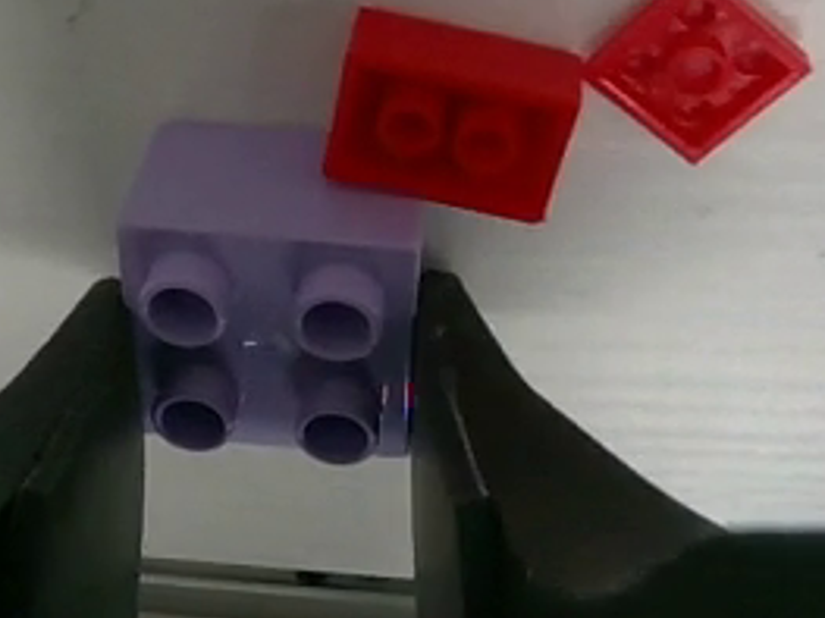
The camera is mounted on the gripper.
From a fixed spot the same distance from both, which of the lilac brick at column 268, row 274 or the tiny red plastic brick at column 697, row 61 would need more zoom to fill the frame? The tiny red plastic brick.
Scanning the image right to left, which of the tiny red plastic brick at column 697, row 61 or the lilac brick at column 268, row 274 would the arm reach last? The lilac brick.
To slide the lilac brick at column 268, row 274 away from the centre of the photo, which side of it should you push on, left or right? Right.
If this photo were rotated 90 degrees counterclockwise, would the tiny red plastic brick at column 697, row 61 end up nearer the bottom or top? Top.
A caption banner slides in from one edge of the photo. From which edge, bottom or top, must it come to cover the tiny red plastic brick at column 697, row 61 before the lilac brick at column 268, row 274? Top.
